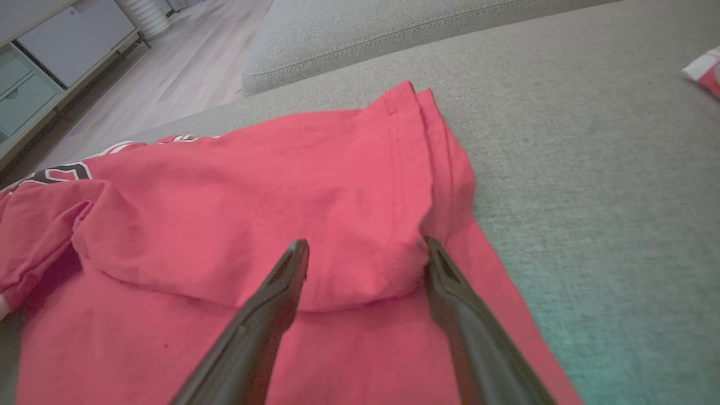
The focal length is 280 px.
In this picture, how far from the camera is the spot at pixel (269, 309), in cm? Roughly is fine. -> 8 cm
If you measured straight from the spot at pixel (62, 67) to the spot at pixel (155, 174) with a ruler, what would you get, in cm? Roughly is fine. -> 243 cm
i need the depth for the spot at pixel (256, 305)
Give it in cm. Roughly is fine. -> 8 cm
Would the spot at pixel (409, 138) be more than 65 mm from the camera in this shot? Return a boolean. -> true
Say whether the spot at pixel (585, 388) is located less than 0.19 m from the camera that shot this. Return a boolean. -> true
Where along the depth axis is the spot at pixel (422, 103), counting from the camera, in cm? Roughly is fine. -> 14 cm
